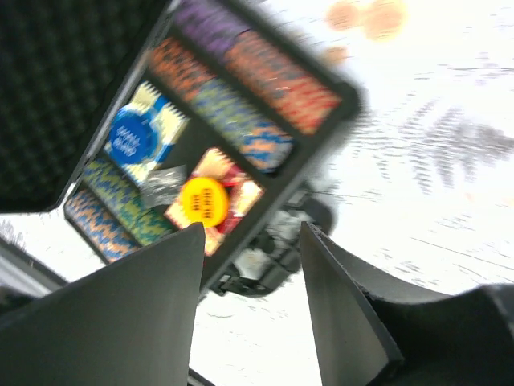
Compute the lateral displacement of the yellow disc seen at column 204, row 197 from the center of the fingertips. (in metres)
The TCP must translate sideways to align with the yellow disc seen at column 204, row 197, by 0.045 metres left.
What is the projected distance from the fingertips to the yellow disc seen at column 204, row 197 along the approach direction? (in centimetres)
Counting only the direction the gripper points, the yellow disc seen at column 204, row 197 is ahead of the jaw tips by 10.5 centimetres.
